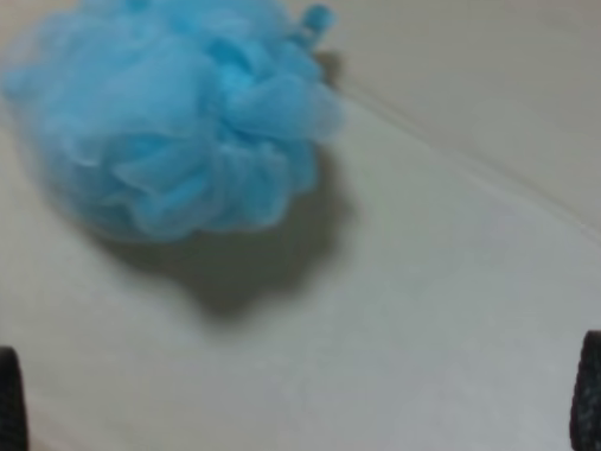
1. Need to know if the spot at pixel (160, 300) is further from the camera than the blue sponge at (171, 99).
Yes
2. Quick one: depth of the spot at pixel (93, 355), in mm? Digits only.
354
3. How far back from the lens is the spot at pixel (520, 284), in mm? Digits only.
425
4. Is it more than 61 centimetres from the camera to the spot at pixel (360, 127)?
No
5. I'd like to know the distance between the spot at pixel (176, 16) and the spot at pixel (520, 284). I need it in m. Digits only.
0.25
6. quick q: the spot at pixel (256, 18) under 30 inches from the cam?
Yes
